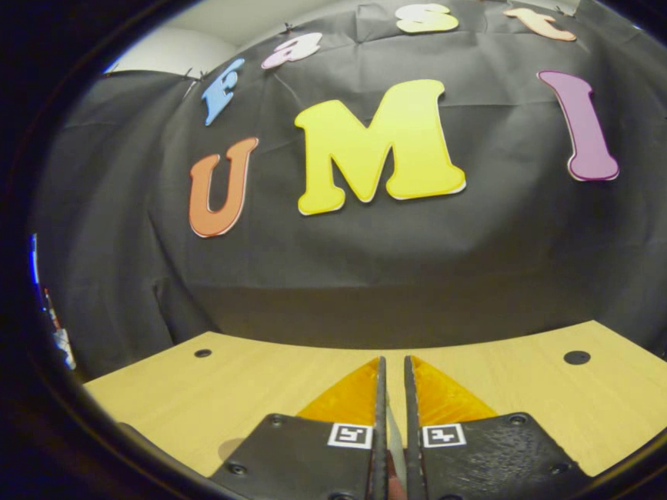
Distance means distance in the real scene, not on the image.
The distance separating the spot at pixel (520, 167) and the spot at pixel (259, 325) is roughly 71.8 centimeters.
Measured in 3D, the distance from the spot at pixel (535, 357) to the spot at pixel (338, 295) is 42.0 centimeters.
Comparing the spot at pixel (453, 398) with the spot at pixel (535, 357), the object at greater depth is the spot at pixel (535, 357).
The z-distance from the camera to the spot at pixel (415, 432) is 6.0 centimeters.
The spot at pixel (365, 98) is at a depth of 46.2 centimeters.
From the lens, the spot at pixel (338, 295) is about 50.1 centimeters away.
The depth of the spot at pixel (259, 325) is 60.5 centimeters.
